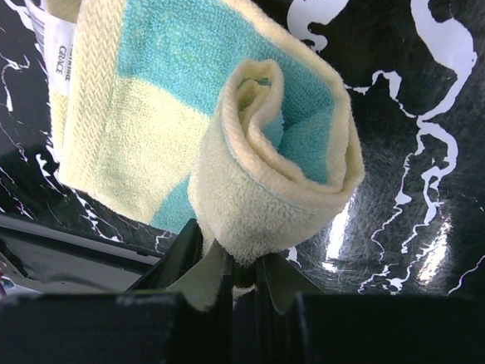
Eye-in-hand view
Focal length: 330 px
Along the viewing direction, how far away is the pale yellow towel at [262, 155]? Approx. 94 mm
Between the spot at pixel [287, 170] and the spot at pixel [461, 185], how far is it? Approx. 94 mm
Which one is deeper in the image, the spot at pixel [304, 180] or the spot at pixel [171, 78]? The spot at pixel [171, 78]
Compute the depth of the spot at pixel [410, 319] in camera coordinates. Approx. 31 mm
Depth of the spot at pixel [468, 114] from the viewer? Approx. 118 mm
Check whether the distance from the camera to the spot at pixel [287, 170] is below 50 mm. No
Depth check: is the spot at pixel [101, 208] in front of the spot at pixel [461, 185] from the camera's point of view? No
